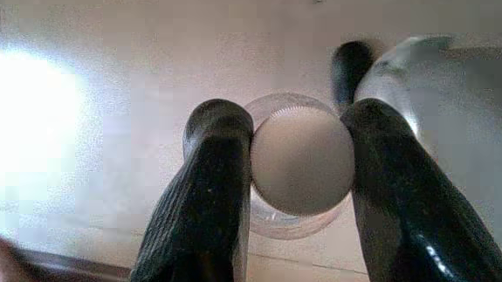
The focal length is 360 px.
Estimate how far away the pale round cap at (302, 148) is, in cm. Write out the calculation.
True size ≈ 2.7 cm
Edges: (302, 106), (302, 215)
Size in the image = 215 - 106 = 109 px
Distance = focal length × true size / size in the image = 360 × 2.7 / 109 = 8.9 cm
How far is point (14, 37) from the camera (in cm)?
73.8
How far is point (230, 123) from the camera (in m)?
0.085
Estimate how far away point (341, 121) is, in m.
0.092
